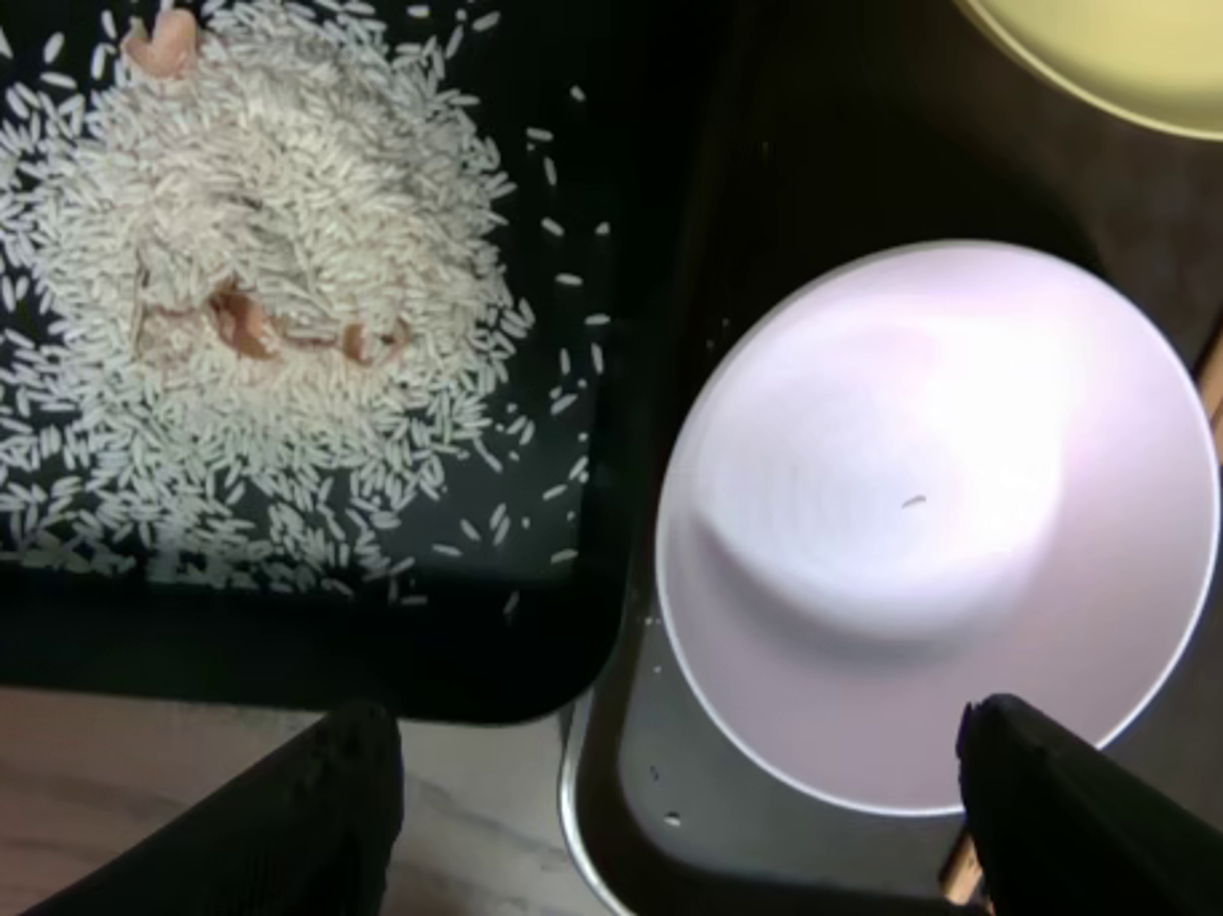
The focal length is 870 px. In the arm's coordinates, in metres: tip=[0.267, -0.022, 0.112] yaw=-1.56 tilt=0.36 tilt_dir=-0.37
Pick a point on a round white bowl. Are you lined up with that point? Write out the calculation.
Round white bowl: at (937, 512)
Spot straight below the gripper: (606, 523)
Offset right in the image ≈ 0.085 m
Offset up in the image ≈ -0.001 m
Image right, in the arm's axes = (cos(yaw), sin(yaw)) = (cos(-1.56), sin(-1.56)) = (0.011, -1.000)
Image up, in the arm's axes = (-sin(yaw), cos(yaw)) = (1.000, 0.011)
Move = offset right × image right + offset up × image up = 0.085 × (0.011, -1.000) + (-0.001) × (1.000, 0.011) = (0.000, -0.085) m
Target = tip + move = (0.267, -0.022) + (0.000, -0.085) = (0.267, -0.107) m
Length of the move = √(0.000² + (-0.085)²) = 0.085 m
Lined up (within 0.02 m)? 0.085 ≥ 0.02, so no
